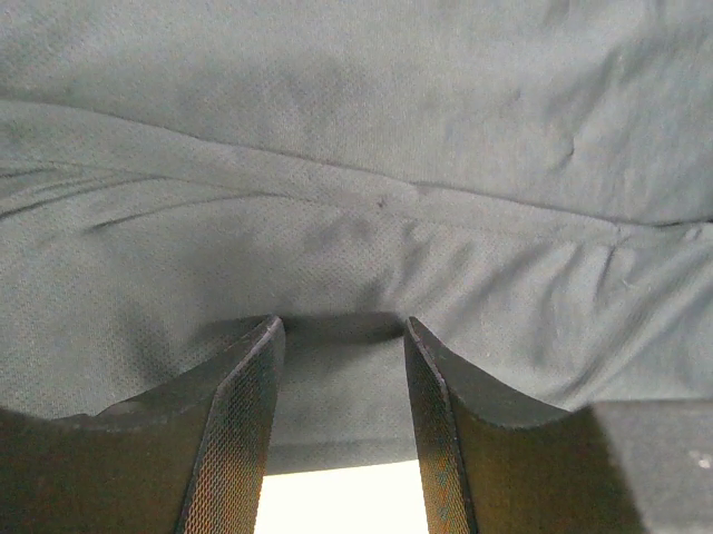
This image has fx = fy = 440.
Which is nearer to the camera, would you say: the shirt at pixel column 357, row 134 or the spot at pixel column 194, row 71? spot at pixel column 194, row 71
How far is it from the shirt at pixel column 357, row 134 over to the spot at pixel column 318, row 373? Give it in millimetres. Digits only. 87
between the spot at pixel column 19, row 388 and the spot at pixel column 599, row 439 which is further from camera spot at pixel column 19, row 388
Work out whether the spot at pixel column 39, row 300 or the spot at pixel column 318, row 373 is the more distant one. spot at pixel column 318, row 373
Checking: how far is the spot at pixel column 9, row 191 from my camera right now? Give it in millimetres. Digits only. 118
